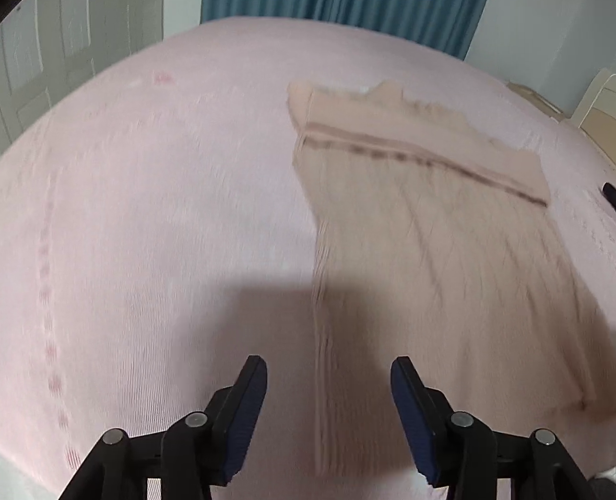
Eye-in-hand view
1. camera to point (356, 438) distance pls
13.6 centimetres
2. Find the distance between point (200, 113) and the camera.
35.2 centimetres
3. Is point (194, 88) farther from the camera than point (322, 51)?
no
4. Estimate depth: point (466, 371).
16.8 centimetres
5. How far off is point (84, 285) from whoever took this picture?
17.6 centimetres
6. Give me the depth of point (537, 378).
16.4 centimetres
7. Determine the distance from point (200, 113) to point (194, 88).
11.4 centimetres
